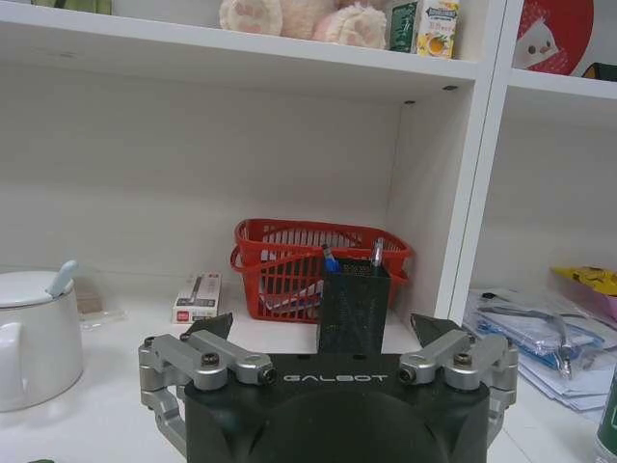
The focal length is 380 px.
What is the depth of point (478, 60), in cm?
40.5
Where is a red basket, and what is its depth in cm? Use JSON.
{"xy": [280, 251], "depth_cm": 49.0}
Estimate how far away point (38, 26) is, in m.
0.36
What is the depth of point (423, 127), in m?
0.54
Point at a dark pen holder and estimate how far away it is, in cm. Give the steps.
Position in the image: (354, 304)
Endpoints: (321, 304), (386, 310)
Size in pixels = √((386 − 321)² + (310 − 304)²) = 65 px
Real size ≈ 7.2 cm
Depth = focal length × real size / size in pixels = 380 × 7.2 / 65 = 42.1 cm
